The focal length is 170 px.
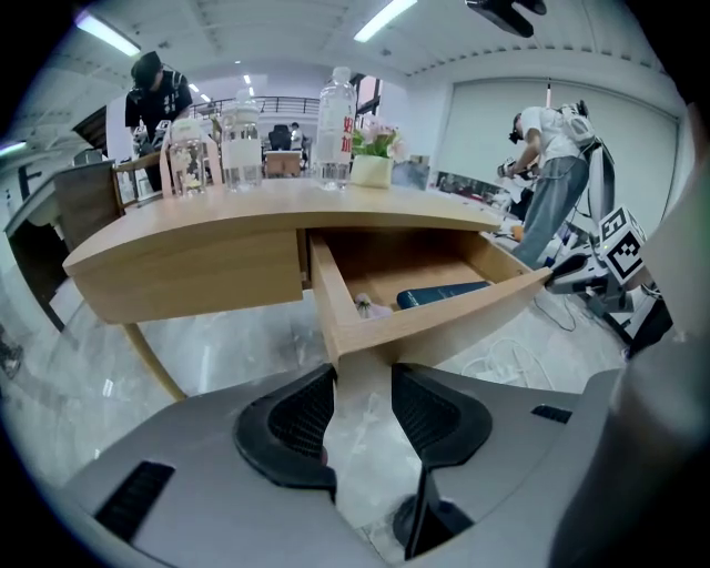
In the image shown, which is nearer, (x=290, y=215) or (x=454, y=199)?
(x=290, y=215)

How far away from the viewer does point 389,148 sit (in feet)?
1.020

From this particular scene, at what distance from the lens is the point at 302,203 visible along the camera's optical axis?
163 millimetres

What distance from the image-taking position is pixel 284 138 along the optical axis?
8.674ft

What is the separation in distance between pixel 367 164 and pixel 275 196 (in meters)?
0.266

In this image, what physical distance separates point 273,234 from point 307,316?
0.533 m

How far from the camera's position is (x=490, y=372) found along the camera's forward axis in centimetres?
46.6

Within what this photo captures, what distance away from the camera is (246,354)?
46.1cm

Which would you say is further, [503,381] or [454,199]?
[454,199]

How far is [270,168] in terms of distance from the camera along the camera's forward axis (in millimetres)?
2297

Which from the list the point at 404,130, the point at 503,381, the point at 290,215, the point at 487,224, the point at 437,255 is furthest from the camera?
the point at 404,130

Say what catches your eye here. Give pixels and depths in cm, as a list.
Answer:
- small flower pot [371, 166]: 35.4 cm

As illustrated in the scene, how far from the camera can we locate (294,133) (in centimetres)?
374.0

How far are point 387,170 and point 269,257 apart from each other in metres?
0.366

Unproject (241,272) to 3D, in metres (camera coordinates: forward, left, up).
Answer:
(0.153, 0.120, 0.010)

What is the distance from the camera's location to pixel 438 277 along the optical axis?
267mm

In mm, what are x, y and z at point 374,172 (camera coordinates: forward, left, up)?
(361, -39, 262)

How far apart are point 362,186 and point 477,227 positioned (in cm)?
26.1
